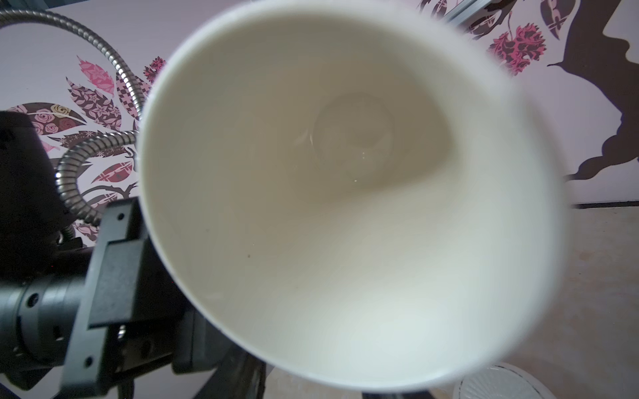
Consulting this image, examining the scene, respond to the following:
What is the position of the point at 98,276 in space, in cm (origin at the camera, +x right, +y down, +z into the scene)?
(-7.8, 2.9, 8.1)

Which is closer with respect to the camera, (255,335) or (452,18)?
(255,335)

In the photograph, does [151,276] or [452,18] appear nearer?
[151,276]

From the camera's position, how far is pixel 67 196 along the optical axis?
0.122 metres

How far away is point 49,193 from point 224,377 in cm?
13.5

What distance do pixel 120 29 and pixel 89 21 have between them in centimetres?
5.7

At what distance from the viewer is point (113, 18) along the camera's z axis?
1.743 feet

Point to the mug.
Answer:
(345, 206)

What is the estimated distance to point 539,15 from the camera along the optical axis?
382mm

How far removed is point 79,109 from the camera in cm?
49.0

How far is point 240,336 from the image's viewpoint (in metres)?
0.065

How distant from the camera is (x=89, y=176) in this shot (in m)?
0.489

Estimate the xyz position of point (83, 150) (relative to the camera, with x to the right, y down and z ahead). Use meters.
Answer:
(-0.129, -0.022, 0.126)

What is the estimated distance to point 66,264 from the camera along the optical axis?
119 millimetres

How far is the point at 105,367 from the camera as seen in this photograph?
0.243 ft

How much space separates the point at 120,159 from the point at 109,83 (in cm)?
16.7

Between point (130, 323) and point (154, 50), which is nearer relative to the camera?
point (130, 323)

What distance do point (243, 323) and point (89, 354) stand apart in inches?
2.15
